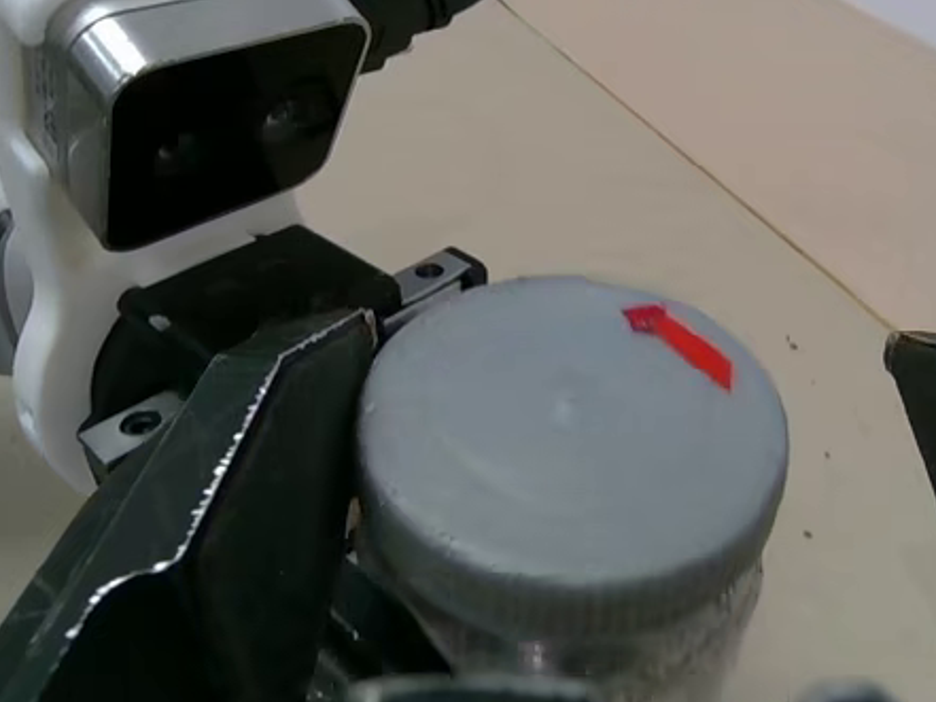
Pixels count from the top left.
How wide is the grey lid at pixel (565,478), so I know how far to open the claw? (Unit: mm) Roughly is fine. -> 44 millimetres
